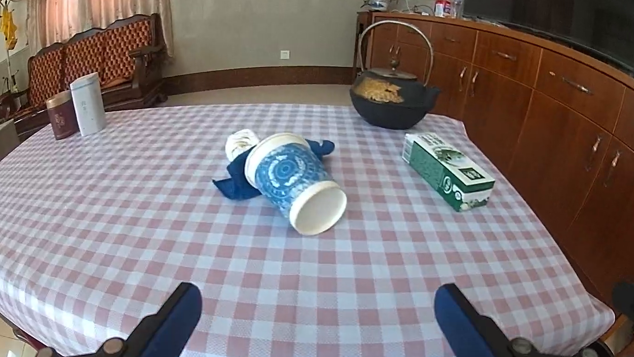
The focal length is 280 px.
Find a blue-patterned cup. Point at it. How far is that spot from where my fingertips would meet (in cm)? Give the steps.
Where the fingertips would meet: at (314, 278), depth ≈ 13.1 cm
Blue-patterned cup: at (283, 166), depth ≈ 24.1 cm
Ahead = object depth − fingertip depth = 24.1 − 13.1 = 11.0 cm
Right of the fingertips ≈ -2.7 cm
Down from the fingertips ≈ -6.8 cm
Total distance = √(ahead² + right² + down²) = √(11.0² + (-2.7)² + (-6.8)²) = 13.2 cm
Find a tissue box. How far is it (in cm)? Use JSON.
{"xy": [452, 174], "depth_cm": 28.3}
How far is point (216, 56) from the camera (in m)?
2.21
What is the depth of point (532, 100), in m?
0.78
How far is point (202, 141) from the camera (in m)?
0.41
